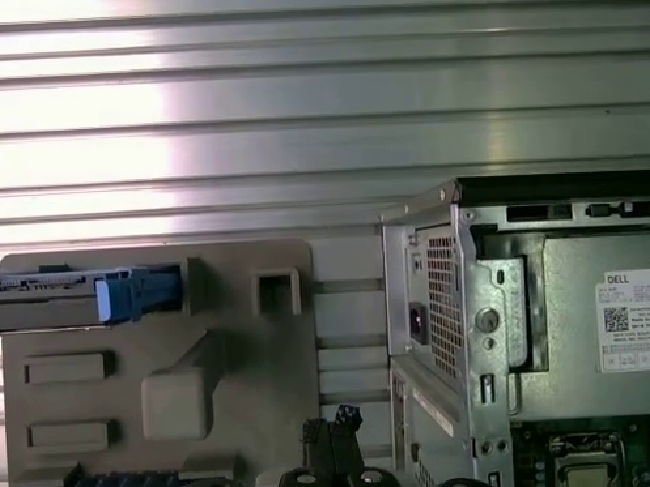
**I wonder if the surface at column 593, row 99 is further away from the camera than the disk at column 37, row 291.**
Yep

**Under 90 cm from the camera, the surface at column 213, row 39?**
Yep

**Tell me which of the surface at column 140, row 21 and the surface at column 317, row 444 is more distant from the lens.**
The surface at column 140, row 21

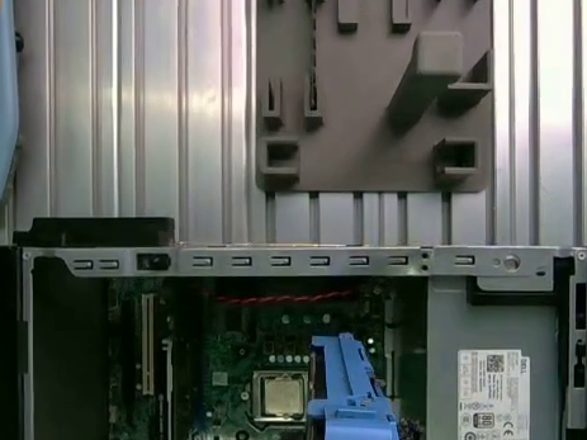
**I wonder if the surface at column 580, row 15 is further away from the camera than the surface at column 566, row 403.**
Yep

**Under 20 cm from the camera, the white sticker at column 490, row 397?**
Nope

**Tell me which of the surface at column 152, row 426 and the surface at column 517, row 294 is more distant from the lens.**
The surface at column 152, row 426

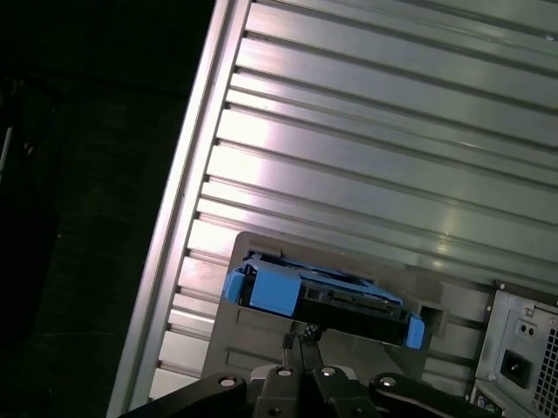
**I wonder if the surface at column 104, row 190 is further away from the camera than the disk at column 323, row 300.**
Yep

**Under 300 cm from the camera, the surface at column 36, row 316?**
Yep

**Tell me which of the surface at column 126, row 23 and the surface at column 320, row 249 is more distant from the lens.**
The surface at column 126, row 23

